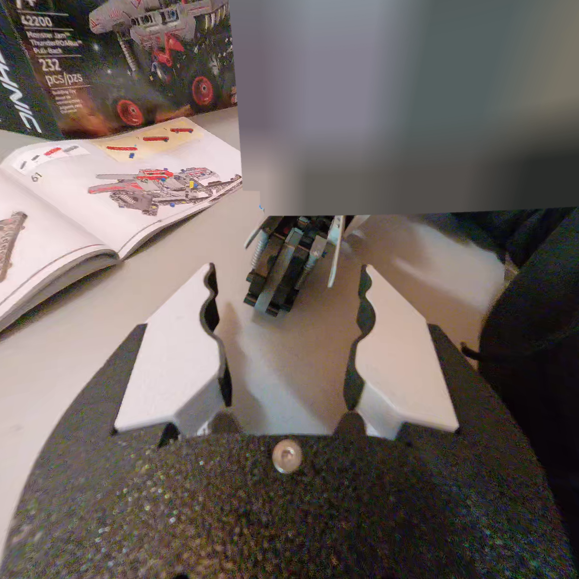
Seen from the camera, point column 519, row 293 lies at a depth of 22 cm.
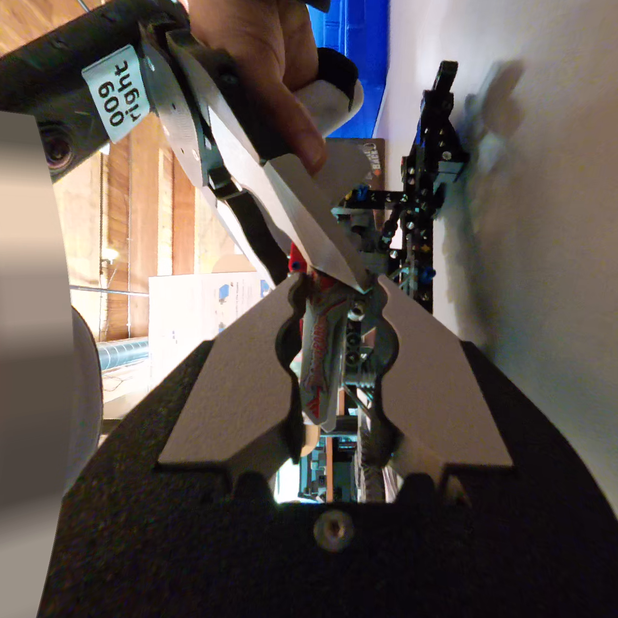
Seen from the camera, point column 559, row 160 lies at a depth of 9 cm.
